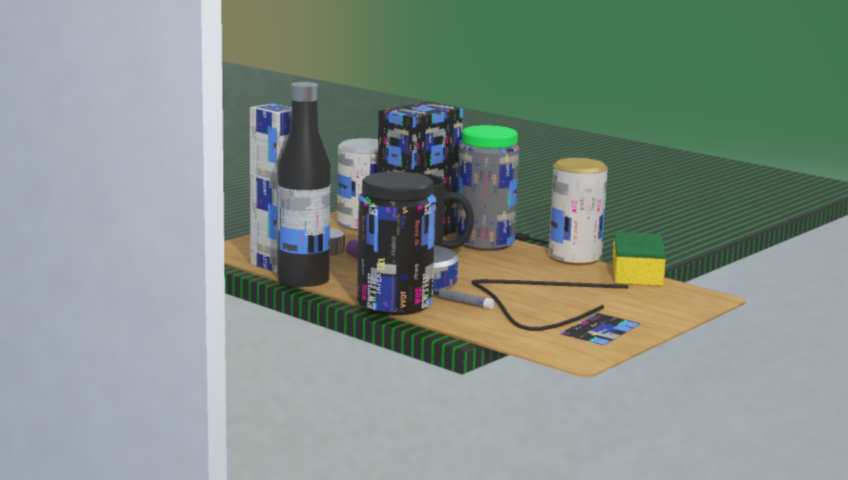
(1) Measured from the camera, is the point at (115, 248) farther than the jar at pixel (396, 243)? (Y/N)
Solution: N
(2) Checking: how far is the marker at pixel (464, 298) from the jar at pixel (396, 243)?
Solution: 0.12 meters
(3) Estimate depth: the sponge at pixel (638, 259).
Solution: 1.69 meters
